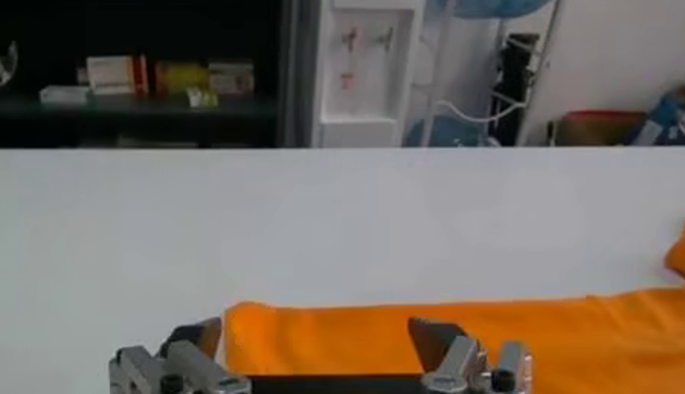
Operator: Find the distance between the T-shirt at x=568, y=382 and the camera.
Robot: Roughly 28.3 cm.
Operator: I'm trying to figure out if the surface at x=449, y=122 or the surface at x=337, y=5 is closer to the camera. Which?
Robot: The surface at x=337, y=5.
Operator: please estimate depth for the surface at x=186, y=77
Robot: Roughly 159.9 cm.
Operator: How far is the surface at x=238, y=177 from me, looking through this camera?
Robot: Roughly 44.9 cm.
